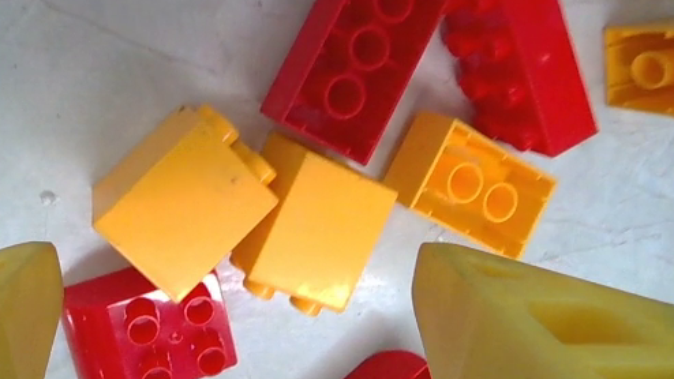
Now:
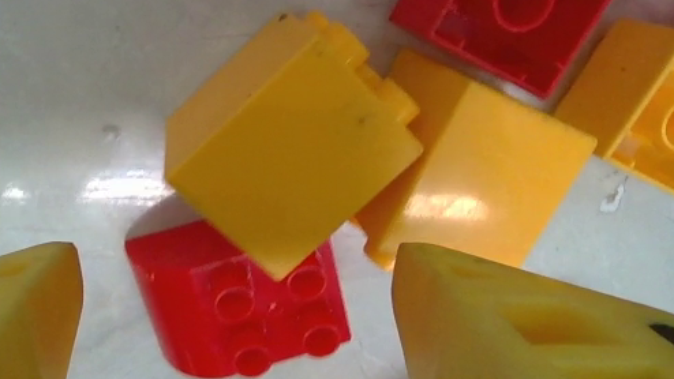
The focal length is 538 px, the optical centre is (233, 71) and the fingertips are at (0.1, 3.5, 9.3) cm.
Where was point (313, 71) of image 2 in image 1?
[198, 146]
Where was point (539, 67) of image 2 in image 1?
[359, 143]
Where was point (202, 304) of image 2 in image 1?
[117, 332]
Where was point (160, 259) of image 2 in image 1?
[83, 303]
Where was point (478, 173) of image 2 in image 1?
[317, 218]
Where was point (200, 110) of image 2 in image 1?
[120, 178]
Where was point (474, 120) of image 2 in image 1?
[312, 180]
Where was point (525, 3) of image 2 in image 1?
[347, 100]
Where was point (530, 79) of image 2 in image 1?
[353, 151]
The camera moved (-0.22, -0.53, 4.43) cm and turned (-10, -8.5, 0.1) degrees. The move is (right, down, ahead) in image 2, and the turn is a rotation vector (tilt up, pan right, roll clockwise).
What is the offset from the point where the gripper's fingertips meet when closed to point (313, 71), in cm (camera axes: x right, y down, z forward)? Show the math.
In image 1: (198, 146)
Lens distortion: small
Without the rotation = (198, 146) rotated by (10, 8.5, -0.1) degrees = (278, 51)
Parallax in x = 278 − 313 = -35 px
Pixels from centre = 278 − 233 = 45 px
Depth = (focal length × move right − pixels from centre × move ahead) / parallax = (538 × (-0.22) − 45 × 4.43) / (-35) = (-118.36 − 199.35) / (-35) = -317.71 / (-35) = 9.1 cm
Right of the camera = (x − centre x) × depth / focal length = (313 − 233) × 9.1 / 538 = 1.4 cm
Down from the camera = (y − centre y) × depth / focal length = (71 − 71) × 9.1 / 538 = 0.0 cm
Offset = (right, down, depth) − fingertips = (1.4, 0.0, 9.1) − (0.1, 3.5, 9.3) = (1.3, -3.5, -0.2) cm
Between the fingers? no
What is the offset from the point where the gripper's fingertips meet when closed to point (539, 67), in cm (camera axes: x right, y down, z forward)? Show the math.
In image 1: (359, 143)
Lens distortion: small
Without the rotation = (359, 143) rotated by (10, 8.5, -0.1) degrees = (446, 49)
Parallax in x = 446 − 539 = -93 px
Pixels from centre = 446 − 233 = 213 px
Depth = (focal length × move right − pixels from centre × move ahead) / parallax = (538 × (-0.22) − 213 × 4.43) / (-93) = (-118.36 − 943.59) / (-93) = -1061.95 / (-93) = 11.4 cm
Right of the camera = (x − centre x) × depth / focal length = (539 − 233) × 11.4 / 538 = 6.5 cm
Down from the camera = (y − centre y) × depth / focal length = (67 − 71) × 11.4 / 538 = -0.1 cm
Offset = (right, down, depth) − fingertips = (6.5, -0.1, 11.4) − (0.1, 3.5, 9.3) = (6.4, -3.6, 2.1) cm
Between the fingers? no
